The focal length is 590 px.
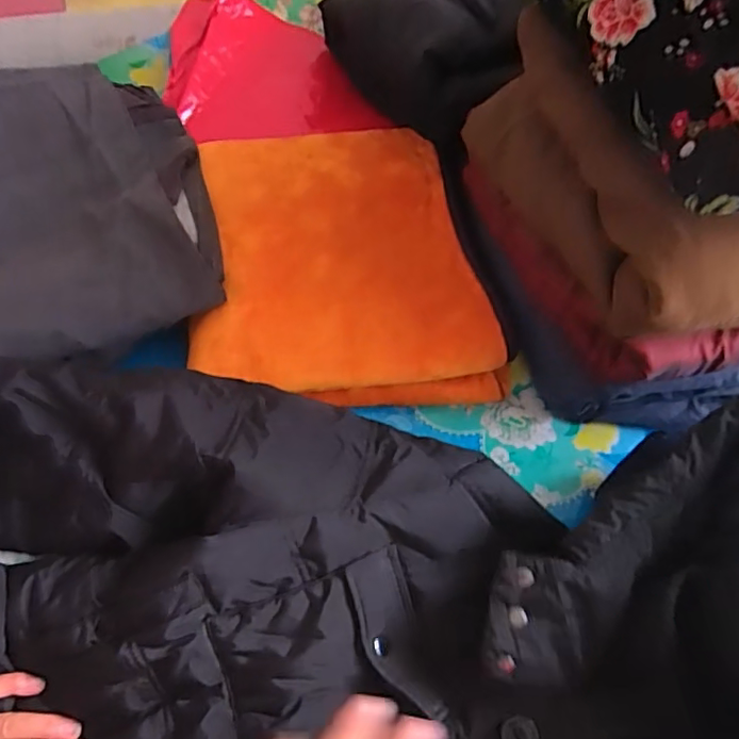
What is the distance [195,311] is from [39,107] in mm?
333

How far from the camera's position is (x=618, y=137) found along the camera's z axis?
1.443 feet

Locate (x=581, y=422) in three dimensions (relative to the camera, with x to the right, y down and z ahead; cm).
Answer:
(19.1, 5.1, 57.8)

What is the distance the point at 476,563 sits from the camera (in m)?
0.457

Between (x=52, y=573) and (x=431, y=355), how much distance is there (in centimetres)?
37.3

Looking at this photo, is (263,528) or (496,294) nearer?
(263,528)

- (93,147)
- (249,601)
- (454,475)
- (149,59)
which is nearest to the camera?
(249,601)

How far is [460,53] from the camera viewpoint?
1.935 ft

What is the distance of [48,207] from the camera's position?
0.584 metres

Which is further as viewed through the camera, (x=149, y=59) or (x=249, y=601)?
(x=149, y=59)

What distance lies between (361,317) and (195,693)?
13.34 inches

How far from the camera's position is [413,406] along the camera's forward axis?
1.875 feet

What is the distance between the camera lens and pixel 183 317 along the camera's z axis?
0.522 metres

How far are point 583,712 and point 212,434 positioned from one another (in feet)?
1.064

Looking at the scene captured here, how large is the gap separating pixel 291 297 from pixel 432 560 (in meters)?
0.263

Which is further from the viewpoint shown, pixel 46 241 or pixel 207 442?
pixel 46 241

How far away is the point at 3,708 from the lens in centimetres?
39.3

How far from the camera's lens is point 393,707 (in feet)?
1.190

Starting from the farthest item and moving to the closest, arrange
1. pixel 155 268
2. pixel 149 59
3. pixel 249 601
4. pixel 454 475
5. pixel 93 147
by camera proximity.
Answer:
pixel 149 59, pixel 93 147, pixel 155 268, pixel 454 475, pixel 249 601

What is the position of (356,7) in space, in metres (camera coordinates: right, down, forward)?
(-0.021, -0.407, 0.699)

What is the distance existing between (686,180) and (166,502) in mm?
405

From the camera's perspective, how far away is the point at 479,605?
1.472ft

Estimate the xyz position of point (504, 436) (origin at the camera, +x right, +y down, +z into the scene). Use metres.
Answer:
(0.120, 0.063, 0.566)
